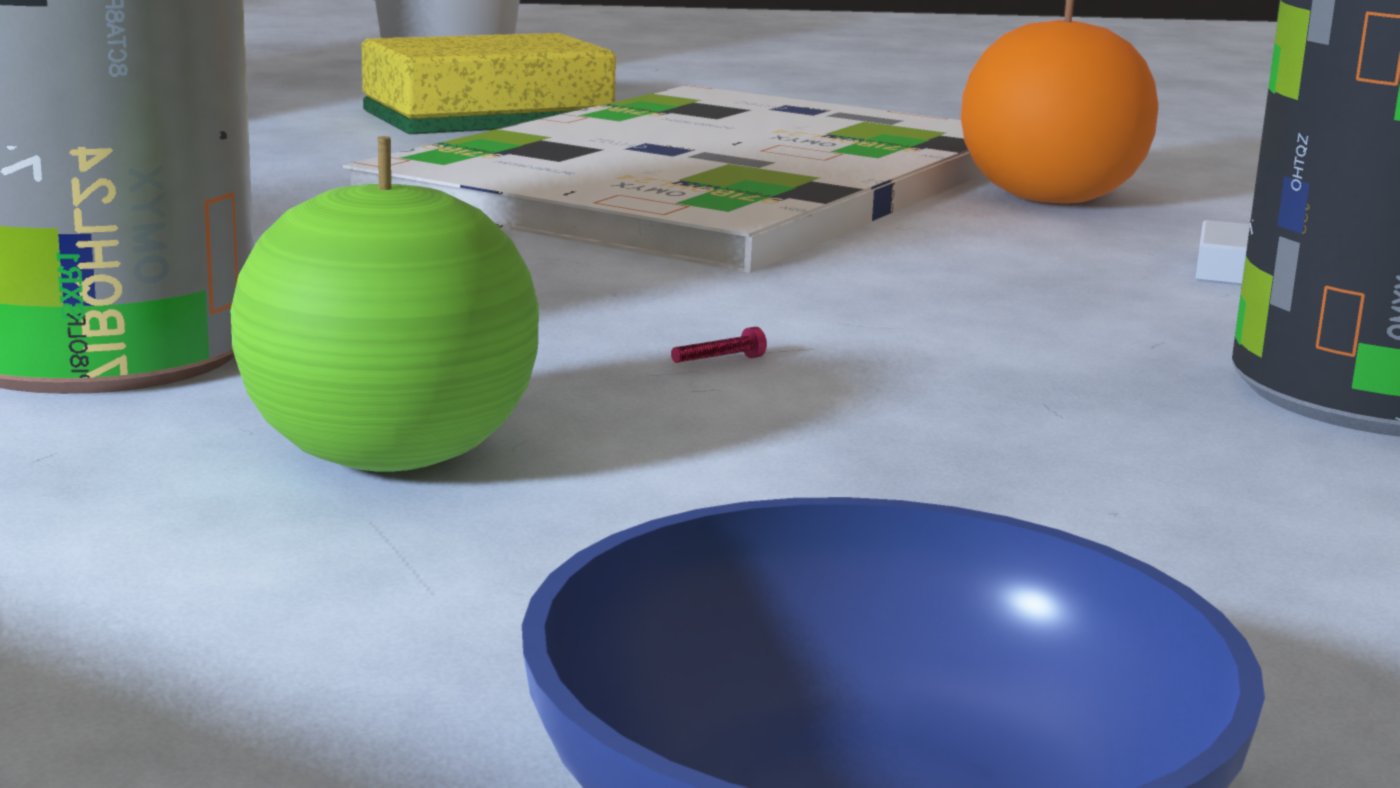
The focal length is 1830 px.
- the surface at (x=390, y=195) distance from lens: 0.354 m
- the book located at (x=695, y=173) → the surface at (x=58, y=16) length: 0.262 m
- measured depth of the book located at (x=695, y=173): 0.604 m
